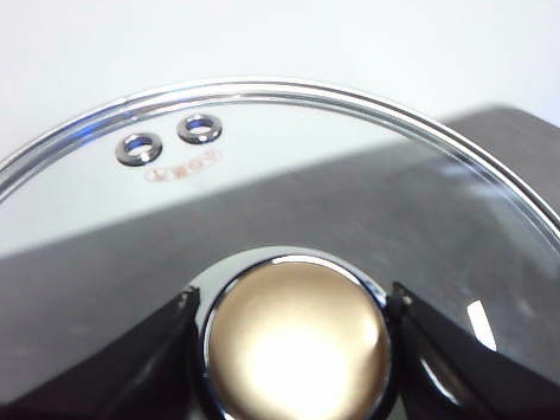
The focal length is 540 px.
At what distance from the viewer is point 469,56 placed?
108.6 cm

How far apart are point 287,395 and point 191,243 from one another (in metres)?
0.737

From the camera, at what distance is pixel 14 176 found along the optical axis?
20.3 cm

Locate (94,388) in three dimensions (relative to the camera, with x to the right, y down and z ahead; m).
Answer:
(-0.029, 0.028, 0.086)

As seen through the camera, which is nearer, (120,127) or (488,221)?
(120,127)

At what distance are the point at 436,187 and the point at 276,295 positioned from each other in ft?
2.907

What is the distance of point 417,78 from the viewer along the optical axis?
1047 millimetres

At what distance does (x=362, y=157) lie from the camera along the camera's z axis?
1.032 meters

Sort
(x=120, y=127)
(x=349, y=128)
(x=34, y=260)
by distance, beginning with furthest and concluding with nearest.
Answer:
(x=349, y=128) > (x=34, y=260) > (x=120, y=127)

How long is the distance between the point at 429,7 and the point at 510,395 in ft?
3.307

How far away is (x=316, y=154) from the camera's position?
100.4 cm

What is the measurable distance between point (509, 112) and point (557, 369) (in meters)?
0.781

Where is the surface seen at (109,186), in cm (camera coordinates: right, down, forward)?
(-25.6, -3.6, 81.7)

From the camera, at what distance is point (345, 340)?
0.318 feet

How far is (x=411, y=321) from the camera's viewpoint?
0.108 meters

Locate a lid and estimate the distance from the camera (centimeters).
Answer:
(263, 217), 86.9 centimeters

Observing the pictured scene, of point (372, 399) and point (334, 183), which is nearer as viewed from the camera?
point (372, 399)

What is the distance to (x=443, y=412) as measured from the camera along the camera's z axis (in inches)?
3.59
